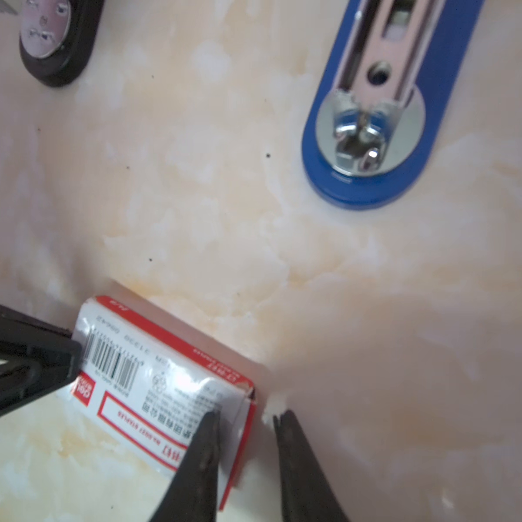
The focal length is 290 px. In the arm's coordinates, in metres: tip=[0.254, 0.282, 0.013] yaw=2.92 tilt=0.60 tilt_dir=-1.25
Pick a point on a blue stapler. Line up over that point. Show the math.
Blue stapler: pixel (391, 73)
Spot straight below the gripper: (245, 428)
Offset right in the picture ≈ 0.042 m
Offset up in the picture ≈ 0.088 m
Picture right, in the arm's axes = (cos(yaw), sin(yaw)) = (cos(2.92), sin(2.92)) = (-0.976, 0.220)
Picture up, in the arm's axes = (-sin(yaw), cos(yaw)) = (-0.220, -0.976)
Move = offset right × picture right + offset up × picture up = 0.042 × (-0.976, 0.220) + 0.088 × (-0.220, -0.976) = (-0.060, -0.077) m
Goal = tip + move = (0.254, 0.282) + (-0.060, -0.077) = (0.194, 0.205) m
Distance to move = √((-0.060)² + (-0.077)²) = 0.098 m
Lined up before moving (within 0.02 m)? 0.098 ≥ 0.02, so no
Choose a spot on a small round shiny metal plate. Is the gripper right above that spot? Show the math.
Small round shiny metal plate: pixel (40, 40)
Spot straight below the gripper: (245, 428)
Offset right in the picture ≈ -0.091 m
Offset up in the picture ≈ 0.139 m
Picture right, in the arm's axes = (cos(yaw), sin(yaw)) = (cos(2.92), sin(2.92)) = (-0.976, 0.220)
Picture up, in the arm's axes = (-sin(yaw), cos(yaw)) = (-0.220, -0.976)
Move = offset right × picture right + offset up × picture up = -0.091 × (-0.976, 0.220) + 0.139 × (-0.220, -0.976) = (0.058, -0.156) m
Goal = tip + move = (0.254, 0.282) + (0.058, -0.156) = (0.312, 0.126) m
Distance to move = √(0.058² + (-0.156)²) = 0.166 m
Lined up (within 0.02 m)? 0.166 ≥ 0.02, so no
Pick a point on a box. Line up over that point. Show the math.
Box: pixel (150, 383)
Spot straight below the gripper: (245, 428)
Offset right in the picture ≈ -0.034 m
Offset up in the picture ≈ 0.011 m
Picture right, in the arm's axes = (cos(yaw), sin(yaw)) = (cos(2.92), sin(2.92)) = (-0.976, 0.220)
Picture up, in the arm's axes = (-sin(yaw), cos(yaw)) = (-0.220, -0.976)
Move = offset right × picture right + offset up × picture up = -0.034 × (-0.976, 0.220) + 0.011 × (-0.220, -0.976) = (0.031, -0.018) m
Goal = tip + move = (0.254, 0.282) + (0.031, -0.018) = (0.285, 0.264) m
Distance to move = √(0.031² + (-0.018)²) = 0.036 m
Lined up before moving (within 0.02 m)? 0.036 ≥ 0.02, so no
